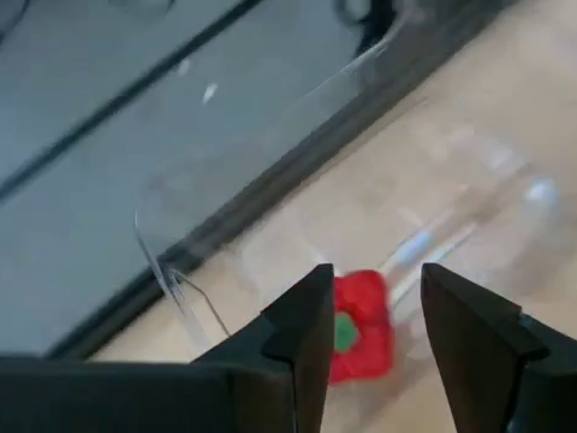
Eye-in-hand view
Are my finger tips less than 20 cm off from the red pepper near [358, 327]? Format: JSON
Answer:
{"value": true}
